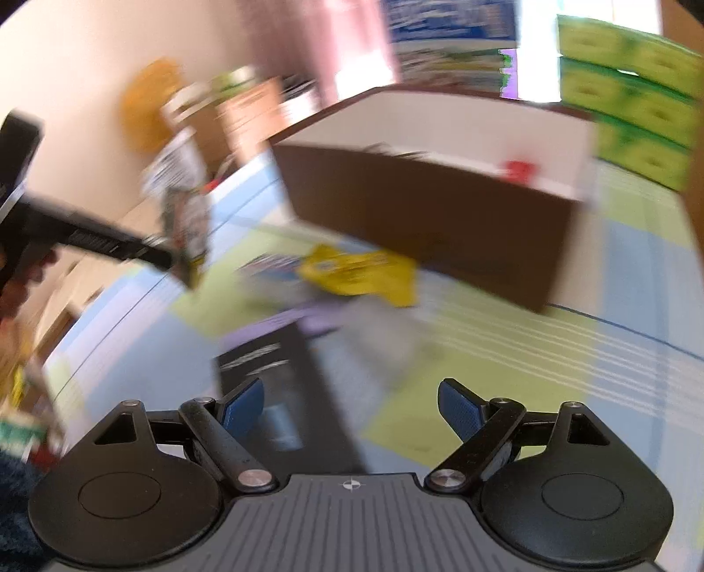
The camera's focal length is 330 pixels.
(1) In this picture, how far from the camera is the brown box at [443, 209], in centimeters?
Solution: 25.4 cm.
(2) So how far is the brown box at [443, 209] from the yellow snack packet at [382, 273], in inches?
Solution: 3.7 in.
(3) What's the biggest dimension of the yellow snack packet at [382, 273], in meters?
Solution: 0.111 m.
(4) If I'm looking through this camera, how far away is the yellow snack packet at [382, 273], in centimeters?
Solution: 32.1 cm.
